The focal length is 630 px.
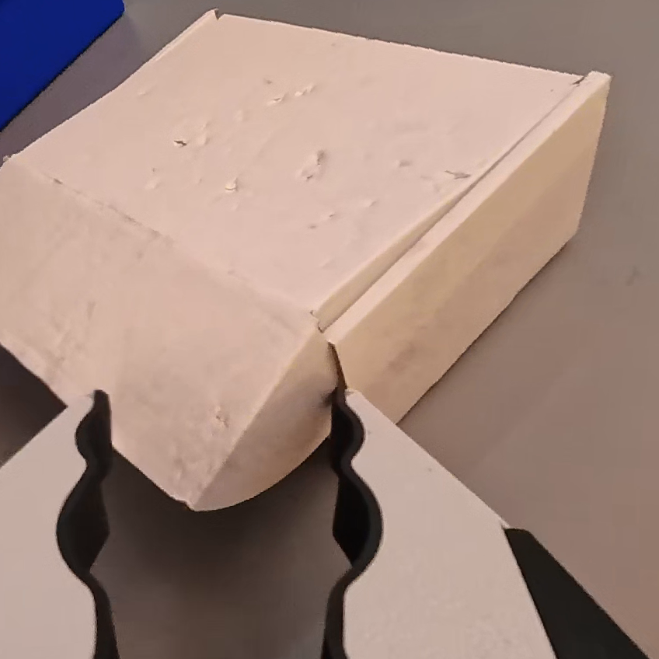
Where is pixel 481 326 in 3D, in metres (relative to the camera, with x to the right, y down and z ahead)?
(0.043, 0.002, 0.200)

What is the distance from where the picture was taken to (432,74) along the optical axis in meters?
0.21

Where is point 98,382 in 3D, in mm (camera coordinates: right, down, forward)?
(-62, 15, 160)

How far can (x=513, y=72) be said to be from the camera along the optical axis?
0.655ft

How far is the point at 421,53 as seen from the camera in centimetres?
21.5

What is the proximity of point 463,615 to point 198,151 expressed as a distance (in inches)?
6.37

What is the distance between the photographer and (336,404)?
12.6 cm

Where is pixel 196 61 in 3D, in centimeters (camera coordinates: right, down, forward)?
(-5.1, -9.2, 24.0)

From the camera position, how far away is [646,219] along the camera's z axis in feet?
0.75

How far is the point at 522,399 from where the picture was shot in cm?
19.1

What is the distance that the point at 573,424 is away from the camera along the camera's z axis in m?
0.18

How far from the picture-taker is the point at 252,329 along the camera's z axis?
0.15m

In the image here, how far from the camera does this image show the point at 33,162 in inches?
8.29
